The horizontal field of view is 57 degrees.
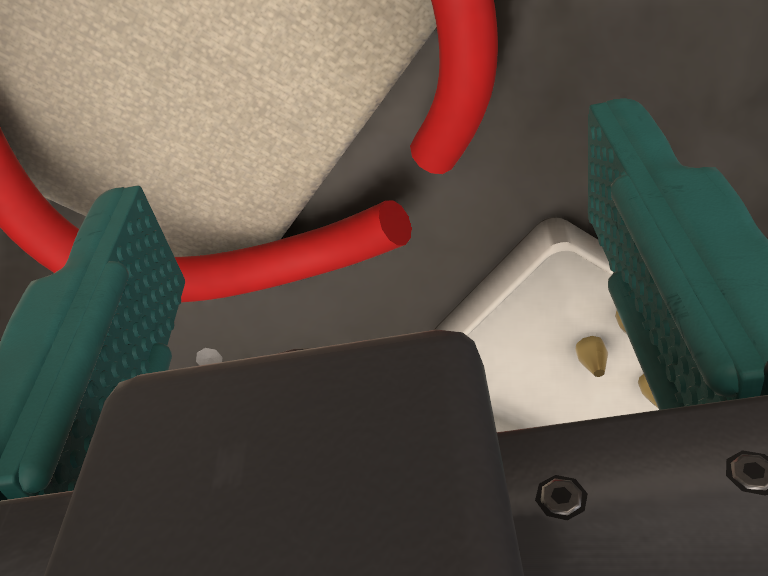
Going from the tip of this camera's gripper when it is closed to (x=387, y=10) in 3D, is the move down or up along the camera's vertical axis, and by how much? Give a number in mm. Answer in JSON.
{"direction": "up", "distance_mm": 81}

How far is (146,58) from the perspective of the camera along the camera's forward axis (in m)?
0.267

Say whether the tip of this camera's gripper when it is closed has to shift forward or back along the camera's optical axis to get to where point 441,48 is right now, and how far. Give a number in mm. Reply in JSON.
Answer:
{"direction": "forward", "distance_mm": 84}

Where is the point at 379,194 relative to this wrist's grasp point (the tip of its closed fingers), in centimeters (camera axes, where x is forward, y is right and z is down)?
(16.8, 0.1, -2.3)

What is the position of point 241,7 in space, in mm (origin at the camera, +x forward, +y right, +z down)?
(255, -51, -101)

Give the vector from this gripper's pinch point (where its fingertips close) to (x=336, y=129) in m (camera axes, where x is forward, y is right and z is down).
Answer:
(0.131, -0.016, -0.045)

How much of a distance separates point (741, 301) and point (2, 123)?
28.2cm

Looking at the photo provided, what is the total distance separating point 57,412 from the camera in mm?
105

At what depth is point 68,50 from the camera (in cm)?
26.4

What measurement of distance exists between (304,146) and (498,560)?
265 millimetres

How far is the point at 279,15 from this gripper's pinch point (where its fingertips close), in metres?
0.133

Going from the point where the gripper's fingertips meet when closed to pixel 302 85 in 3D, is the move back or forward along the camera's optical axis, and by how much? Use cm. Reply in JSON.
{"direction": "forward", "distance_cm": 11.8}

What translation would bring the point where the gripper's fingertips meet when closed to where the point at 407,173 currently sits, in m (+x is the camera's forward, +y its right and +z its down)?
(0.162, 0.014, -0.032)

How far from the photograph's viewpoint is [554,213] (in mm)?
335

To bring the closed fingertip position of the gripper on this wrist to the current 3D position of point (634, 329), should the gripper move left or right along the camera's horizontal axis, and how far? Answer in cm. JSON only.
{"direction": "right", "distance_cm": 4.8}

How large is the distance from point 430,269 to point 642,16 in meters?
0.147

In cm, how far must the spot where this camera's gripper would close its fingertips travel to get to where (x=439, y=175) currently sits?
16.8

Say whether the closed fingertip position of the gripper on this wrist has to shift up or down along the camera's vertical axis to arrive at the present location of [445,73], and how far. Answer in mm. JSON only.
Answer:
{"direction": "up", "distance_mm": 55}

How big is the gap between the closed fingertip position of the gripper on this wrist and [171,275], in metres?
0.049

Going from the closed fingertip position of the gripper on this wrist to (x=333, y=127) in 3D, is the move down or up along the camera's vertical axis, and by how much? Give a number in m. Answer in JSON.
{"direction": "up", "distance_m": 0.046}
